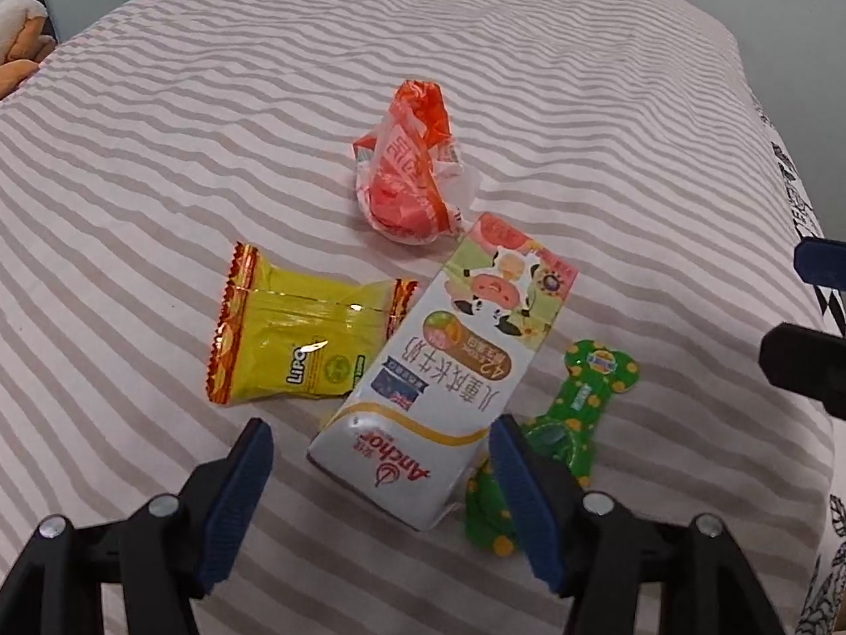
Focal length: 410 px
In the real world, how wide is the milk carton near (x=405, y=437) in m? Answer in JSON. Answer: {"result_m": 0.046}
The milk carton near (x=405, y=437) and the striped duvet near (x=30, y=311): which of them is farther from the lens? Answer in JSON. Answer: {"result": "striped duvet"}
